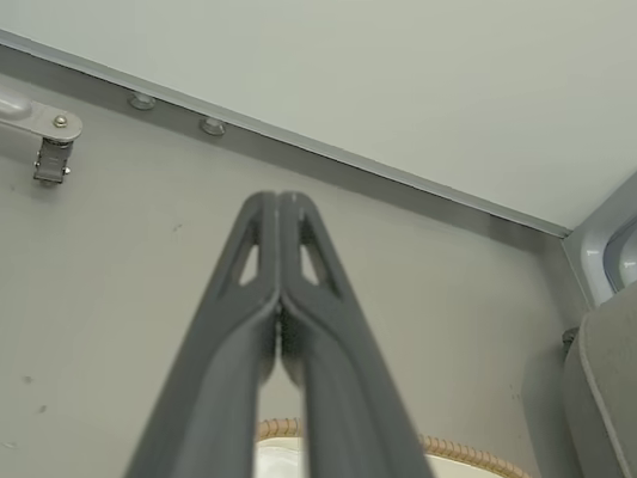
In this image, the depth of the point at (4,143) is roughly 23.2 in.
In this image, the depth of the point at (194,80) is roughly 29.8 in.
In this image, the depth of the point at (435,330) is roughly 27.5 in.
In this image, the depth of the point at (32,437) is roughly 17.1 in.
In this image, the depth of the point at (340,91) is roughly 30.0 in.
